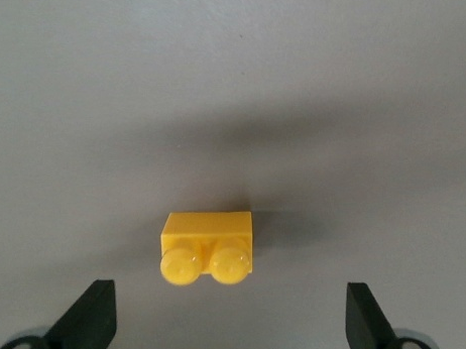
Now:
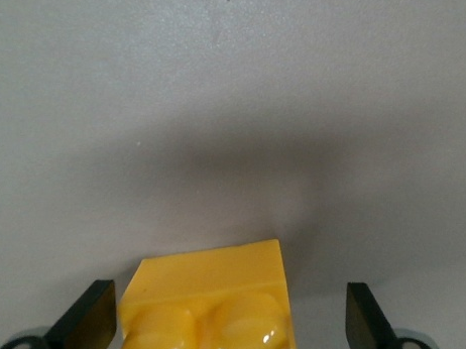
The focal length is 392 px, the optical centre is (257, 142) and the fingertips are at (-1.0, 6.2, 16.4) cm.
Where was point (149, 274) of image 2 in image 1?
[176, 221]
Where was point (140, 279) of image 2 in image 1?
[171, 223]
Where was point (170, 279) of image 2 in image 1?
[188, 225]
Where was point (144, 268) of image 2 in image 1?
[172, 217]
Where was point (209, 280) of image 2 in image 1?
[210, 228]
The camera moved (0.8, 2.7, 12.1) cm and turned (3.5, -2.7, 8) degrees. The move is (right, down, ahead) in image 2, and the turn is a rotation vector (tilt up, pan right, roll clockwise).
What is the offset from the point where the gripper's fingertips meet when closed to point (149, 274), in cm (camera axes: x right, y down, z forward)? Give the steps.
Match in image 1: (176, 221)
Lens distortion: small
Corrected for the turn = (176, 221) rotated by (-3.5, 2.7, -8) degrees = (207, 255)
Parallax in x = 207 − 149 = 58 px
Pixels from centre = 207 − 257 = -50 px
Depth = (focal length × move right − pixels from centre × move ahead) ÷ parallax = (392 × 0.8 − (-50) × 12.1) ÷ 58 = (313.6 − (-605)) ÷ 58 = 918.6 ÷ 58 = 15.8 cm
Right of the camera = (x − centre x) × depth ÷ focal length = (149 − 257) × 15.8 ÷ 392 = -4.4 cm
Down from the camera = (y − centre y) × depth ÷ focal length = (274 − 142) × 15.8 ÷ 392 = 5.3 cm
From the fingertips = (right, down, depth) − fingertips = (-4.4, 5.3, 15.8) − (-1.0, 6.2, 16.4) = (-3.4, -0.9, -0.6) cm
Between the fingers? maybe
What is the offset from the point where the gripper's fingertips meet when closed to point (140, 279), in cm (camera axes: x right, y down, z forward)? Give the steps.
Match in image 1: (171, 223)
Lens distortion: small
Corrected for the turn = (171, 223) rotated by (-3.5, 2.7, -8) degrees = (203, 257)
Parallax in x = 203 − 140 = 63 px
Pixels from centre = 203 − 257 = -54 px
Depth = (focal length × move right − pixels from centre × move ahead) ÷ parallax = (392 × 0.8 − (-54) × 12.1) ÷ 63 = (313.6 − (-653.4)) ÷ 63 = 967 ÷ 63 = 15.3 cm
Right of the camera = (x − centre x) × depth ÷ focal length = (140 − 257) × 15.3 ÷ 392 = -4.6 cm
Down from the camera = (y − centre y) × depth ÷ focal length = (279 − 142) × 15.3 ÷ 392 = 5.3 cm
From the fingertips = (right, down, depth) − fingertips = (-4.6, 5.3, 15.3) − (-1.0, 6.2, 16.4) = (-3.6, -0.9, -1.1) cm
Between the fingers? maybe
